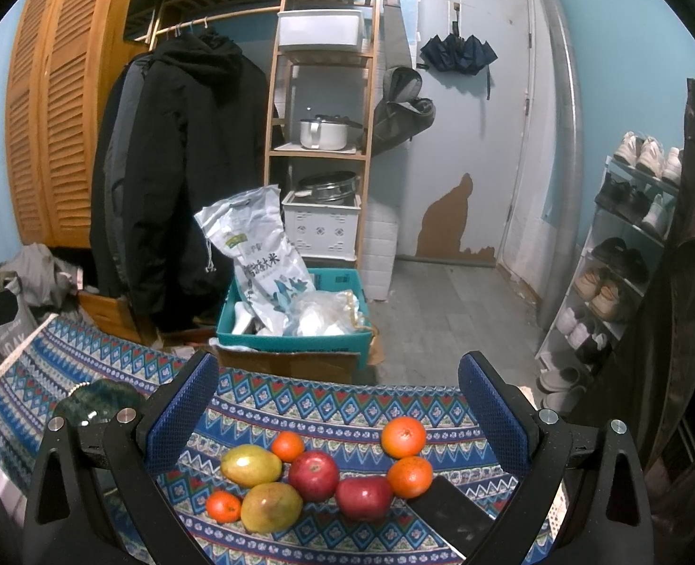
(1) What's the camera depth reading for the spot at <508, 128>? Roughly is fine.
Solution: 1344 millimetres
(2) What's the camera depth reading for the spot at <187, 403>? Roughly is fine.
Solution: 79 millimetres
(3) What's the camera depth reading for the spot at <200, 459>? Roughly is fine.
Solution: 321 millimetres
(4) What's the camera depth reading for the spot at <427, 362>? Roughly is fine.
Solution: 1059 millimetres
